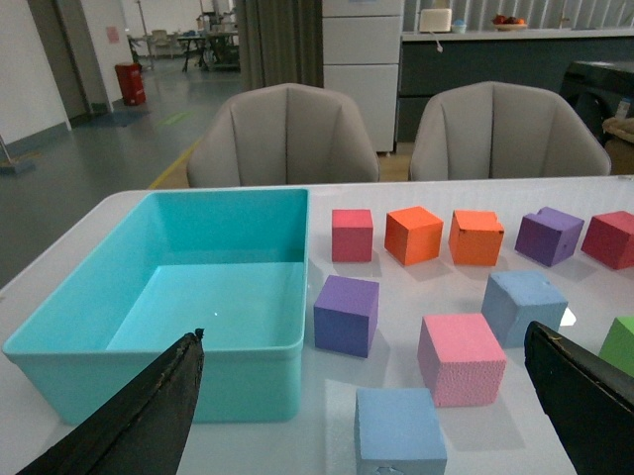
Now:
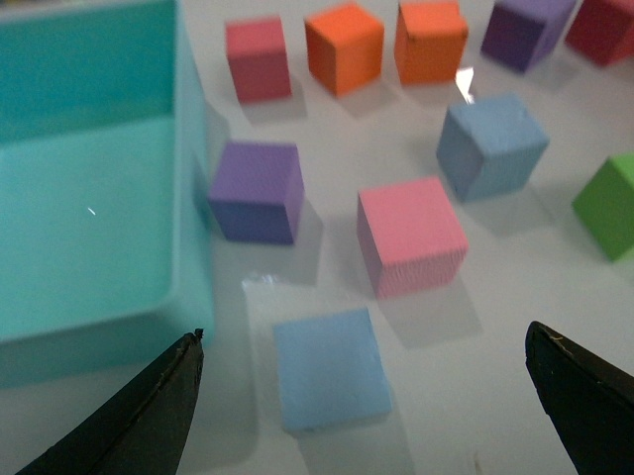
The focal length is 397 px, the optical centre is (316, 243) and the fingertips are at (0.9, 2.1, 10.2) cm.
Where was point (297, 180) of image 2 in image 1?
[376, 308]
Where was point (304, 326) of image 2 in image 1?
[380, 392]
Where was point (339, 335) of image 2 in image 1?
[406, 402]
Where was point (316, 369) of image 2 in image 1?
[388, 421]
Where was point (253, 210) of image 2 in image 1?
[344, 319]
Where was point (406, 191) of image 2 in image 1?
[459, 319]
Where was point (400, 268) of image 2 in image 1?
[453, 368]
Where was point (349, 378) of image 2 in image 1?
[414, 431]
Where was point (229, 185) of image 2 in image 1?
[331, 299]
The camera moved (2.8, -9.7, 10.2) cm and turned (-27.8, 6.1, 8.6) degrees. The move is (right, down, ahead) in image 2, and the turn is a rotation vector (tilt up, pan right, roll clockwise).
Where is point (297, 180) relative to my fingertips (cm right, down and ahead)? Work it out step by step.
In image 1: (376, 308)
Lens distortion: small
With the camera's turn undone = (376, 308) rotated by (27.8, -6.1, -8.6) degrees = (329, 104)
Parallax in y = 104 - 180 = -76 px
Pixels from centre = 104 - 243 = -139 px
Depth = (focal length * move down - pixels from centre * move ahead) / parallax = (397 * (-9.7) - (-139) * 10.2) / (-76) = (-3850.9 - (-1417.8)) / (-76) = -2433.1 / (-76) = 32.0 cm
Right of the camera = (x - centre x) * depth / focal length = (297 - 316) * 32.0 / 397 = -1.5 cm
Down from the camera = (y - centre y) * depth / focal length = (180 - 243) * 32.0 / 397 = -5.1 cm
From the fingertips = (right, down, depth) - fingertips = (-1.5, -5.1, 32.0) - (0.9, 2.1, 10.2) = (-2.4, -7.2, 21.8) cm
Between the fingers? no
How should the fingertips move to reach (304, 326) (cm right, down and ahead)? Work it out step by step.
In image 1: (380, 392)
Lens distortion: small
With the camera's turn undone = (380, 392) rotated by (27.8, -6.1, -8.6) degrees = (340, 185)
Parallax in y = 185 - 326 = -141 px
Pixels from centre = 185 - 243 = -58 px
Depth = (focal length * move down - pixels from centre * move ahead) / parallax = (397 * (-9.7) - (-58) * 10.2) / (-141) = (-3850.9 - (-591.6)) / (-141) = -3259.3 / (-141) = 23.1 cm
Right of the camera = (x - centre x) * depth / focal length = (304 - 316) * 23.1 / 397 = -0.7 cm
Down from the camera = (y - centre y) * depth / focal length = (326 - 243) * 23.1 / 397 = 4.8 cm
From the fingertips = (right, down, depth) - fingertips = (-0.7, 4.8, 23.1) - (0.9, 2.1, 10.2) = (-1.6, 2.7, 12.9) cm
Between the fingers? no
